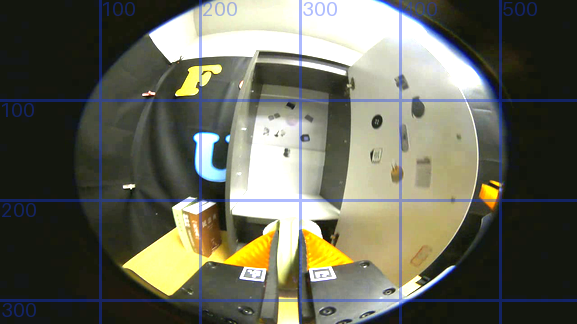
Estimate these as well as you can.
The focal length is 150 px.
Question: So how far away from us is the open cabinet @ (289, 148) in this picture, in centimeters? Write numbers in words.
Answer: Sixty-eight centimetres.

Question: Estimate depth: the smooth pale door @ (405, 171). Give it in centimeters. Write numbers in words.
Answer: Twenty centimetres.

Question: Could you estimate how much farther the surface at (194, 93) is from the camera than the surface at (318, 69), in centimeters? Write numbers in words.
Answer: Twenty-five centimetres.

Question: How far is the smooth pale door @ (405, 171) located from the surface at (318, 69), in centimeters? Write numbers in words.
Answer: Forty-nine centimetres.

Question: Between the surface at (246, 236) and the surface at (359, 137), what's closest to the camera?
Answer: The surface at (359, 137).

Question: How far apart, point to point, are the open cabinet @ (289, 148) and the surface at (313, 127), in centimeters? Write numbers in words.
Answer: Eighteen centimetres.

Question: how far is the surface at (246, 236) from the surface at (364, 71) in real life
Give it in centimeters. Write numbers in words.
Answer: Eighty-one centimetres.

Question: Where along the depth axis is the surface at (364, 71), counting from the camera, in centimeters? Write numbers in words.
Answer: Thirty-one centimetres.

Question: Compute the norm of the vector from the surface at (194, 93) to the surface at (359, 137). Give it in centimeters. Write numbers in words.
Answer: Ninety-six centimetres.

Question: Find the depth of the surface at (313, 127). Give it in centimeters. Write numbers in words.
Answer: Sixty-nine centimetres.

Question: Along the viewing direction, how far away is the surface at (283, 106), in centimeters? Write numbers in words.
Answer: Sixty-seven centimetres.

